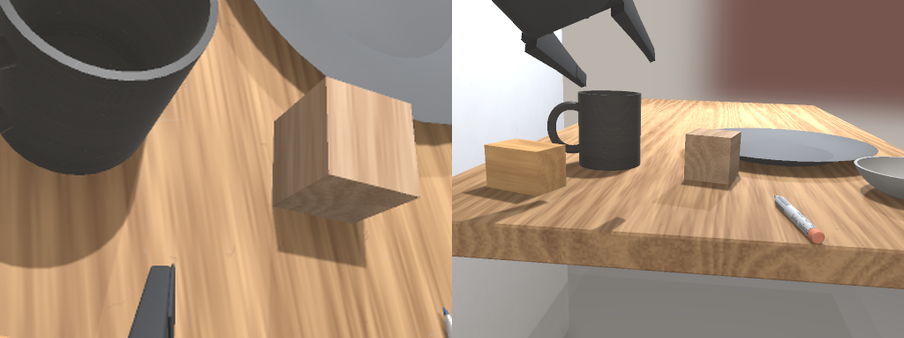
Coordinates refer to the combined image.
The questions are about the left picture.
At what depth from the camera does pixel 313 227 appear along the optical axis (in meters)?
0.259

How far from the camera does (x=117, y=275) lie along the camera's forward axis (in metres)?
0.208

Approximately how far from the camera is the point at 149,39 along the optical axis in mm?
219

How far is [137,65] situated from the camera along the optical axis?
238mm

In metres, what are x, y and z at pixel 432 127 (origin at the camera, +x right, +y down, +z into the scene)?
(0.133, -0.027, 0.325)

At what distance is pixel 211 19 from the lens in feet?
0.546

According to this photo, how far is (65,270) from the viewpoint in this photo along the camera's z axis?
0.658 feet

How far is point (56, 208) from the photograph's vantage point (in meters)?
0.207

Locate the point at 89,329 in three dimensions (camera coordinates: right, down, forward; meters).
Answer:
(-0.055, 0.064, 0.197)

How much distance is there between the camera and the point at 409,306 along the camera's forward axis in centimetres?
26.7

